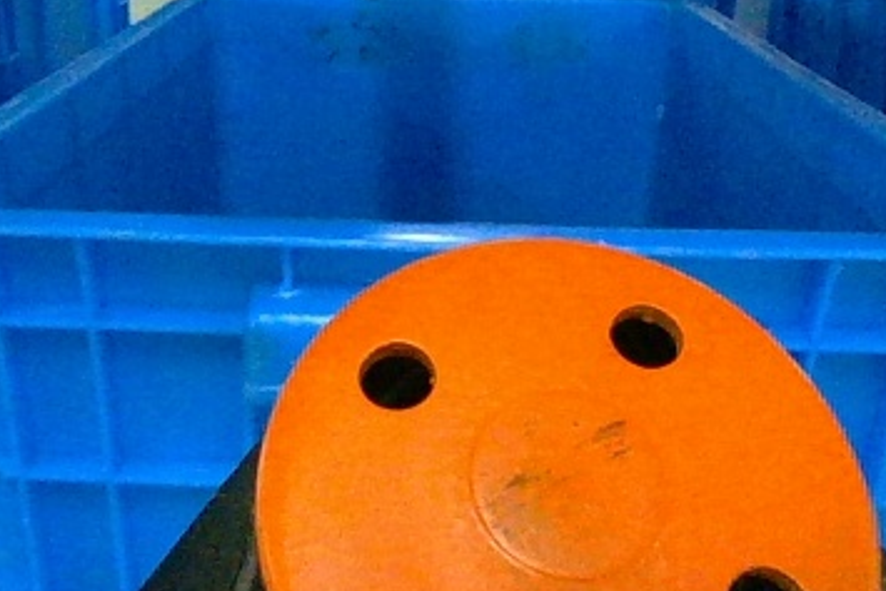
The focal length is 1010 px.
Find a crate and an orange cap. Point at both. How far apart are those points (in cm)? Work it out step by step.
Crate: pixel (121, 255), depth ~ 25.1 cm
Orange cap: pixel (570, 537), depth ~ 6.4 cm
Gap across the image ~ 8.2 cm
Depth gap = 25.1 - 6.4 = 18.7 cm
Straight-line distance = sqrt(gap across the image**2 + depth gap**2) = sqrt(8.2**2 + 18.7**2) = 20.4 cm
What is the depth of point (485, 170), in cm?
67.1
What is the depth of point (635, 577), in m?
0.06
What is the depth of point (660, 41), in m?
0.64
